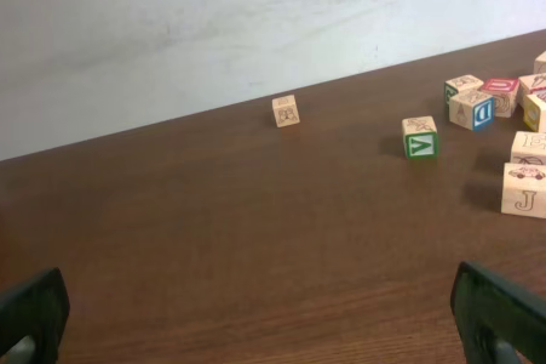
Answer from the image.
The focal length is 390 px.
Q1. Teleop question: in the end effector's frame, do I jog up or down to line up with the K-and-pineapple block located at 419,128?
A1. down

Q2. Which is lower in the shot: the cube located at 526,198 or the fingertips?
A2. the fingertips

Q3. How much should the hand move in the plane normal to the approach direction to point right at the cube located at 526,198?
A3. right 198 mm, down 92 mm

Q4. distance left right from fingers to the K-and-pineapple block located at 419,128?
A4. right 156 mm

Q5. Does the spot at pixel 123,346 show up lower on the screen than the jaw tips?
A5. yes

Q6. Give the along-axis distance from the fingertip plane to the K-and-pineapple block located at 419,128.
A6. approximately 288 mm

